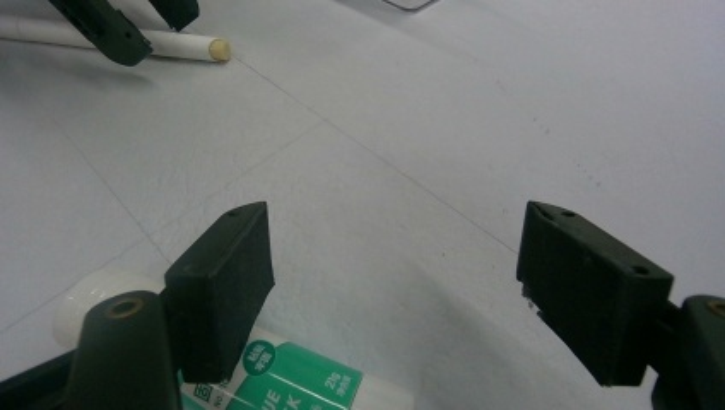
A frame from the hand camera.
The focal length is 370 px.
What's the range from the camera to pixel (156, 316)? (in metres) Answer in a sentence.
The camera is separated from pixel (156, 316) by 0.061 metres.
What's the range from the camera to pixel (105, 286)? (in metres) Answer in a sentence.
The camera is separated from pixel (105, 286) by 0.104 metres.
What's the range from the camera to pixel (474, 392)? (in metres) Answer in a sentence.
The camera is separated from pixel (474, 392) by 0.114 metres.
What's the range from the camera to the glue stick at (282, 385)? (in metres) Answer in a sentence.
The camera is separated from the glue stick at (282, 385) by 0.089 metres.
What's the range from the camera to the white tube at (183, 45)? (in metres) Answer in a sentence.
The camera is separated from the white tube at (183, 45) by 0.200 metres.
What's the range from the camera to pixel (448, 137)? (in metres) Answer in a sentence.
The camera is separated from pixel (448, 137) by 0.177 metres.
